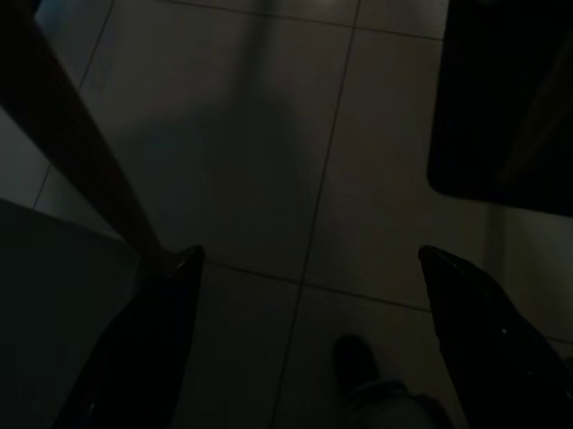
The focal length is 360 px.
Work out how far the spot at [97, 13] is from the camera's viewpoint. Answer in centimetres. about 83.5 cm
Along the viewing direction, how far away is the spot at [530, 330], in centimetres? about 7.3 cm
If I'm looking through this camera, how far away is the spot at [215, 274], in centimetres? about 65.7 cm
distance from camera to the spot at [174, 58], in centimetres? about 80.9 cm
Which is more close to camera, the spot at [310, 168] or the spot at [260, 416]? the spot at [260, 416]
What distance is there between the spot at [133, 19] and the spot at [174, 58], in centimetres? about 14.5 cm
